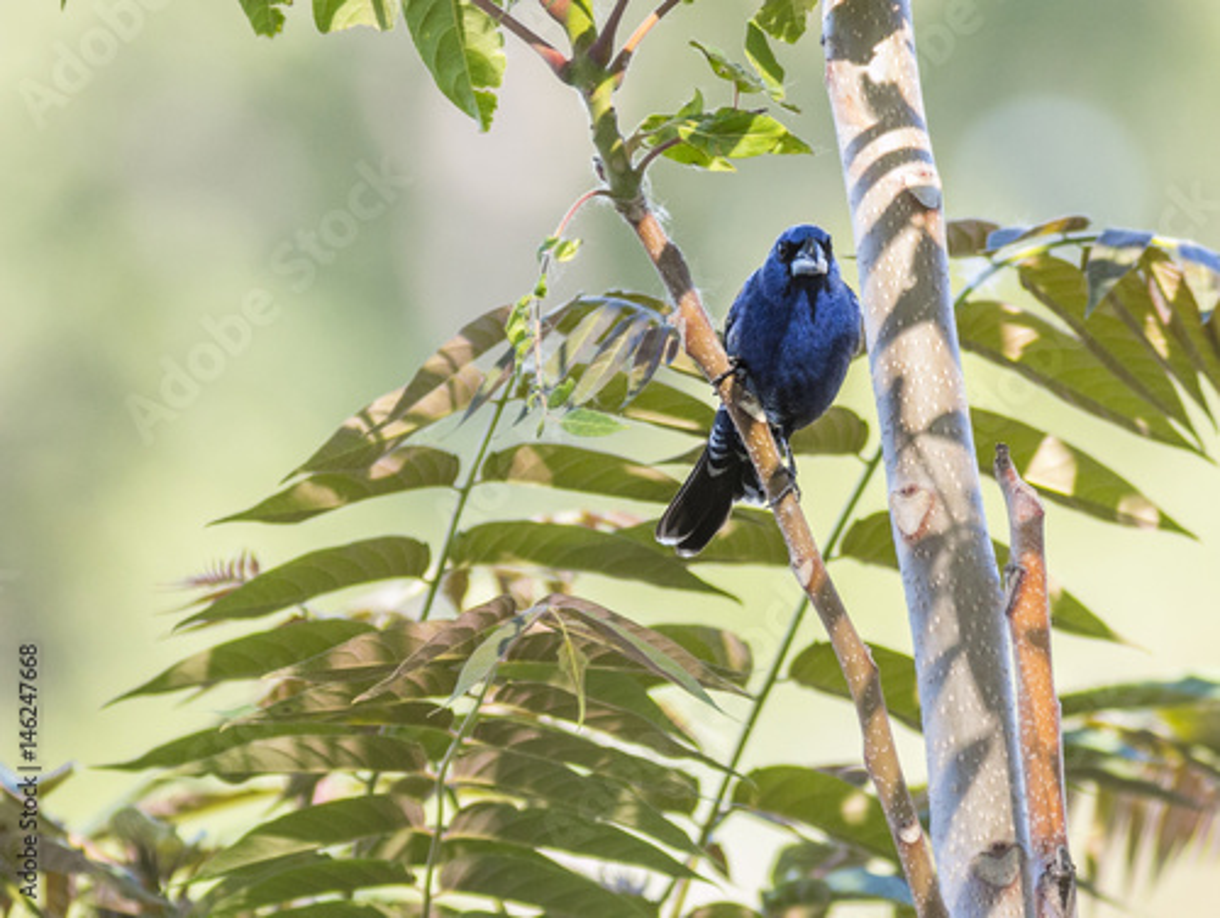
[request] I'm wondering how far the leaf stem at (462, 504) is from the perched songbird at (777, 372). I need it in centimetres. Return JSON.
[reply] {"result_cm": 22.8}
[request] How far into the scene is the perched songbird, counting from the camera (centimetres)? Return JSON.
[reply] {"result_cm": 98.3}
[request] Quick one: point (886, 330) or the narrow green leaflet at (574, 552), which is farther out from the camera? Return JSON.
[reply] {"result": "narrow green leaflet at (574, 552)"}
[request] Does the leaf stem at (462, 504) lie beyond 200 cm of the camera? Return JSON.
[reply] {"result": false}
[request] please estimate depth for point (1150, 345)
I need it in centimetres. Return JSON.
[reply] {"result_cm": 80.0}
[request] From the camera's viewpoint, is point (613, 775) closer in than point (969, 552)? Return JSON.
[reply] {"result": false}
[request] I'm wondering how far point (613, 775) is from the narrow green leaflet at (574, 552). I need it in centimetres. Return JSON.
[reply] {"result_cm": 10.9}
[request] Not the pixel distance, the real one: how far is point (886, 330) from point (1150, 345) (centimetres)? Return JSON.
[reply] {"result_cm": 20.3}
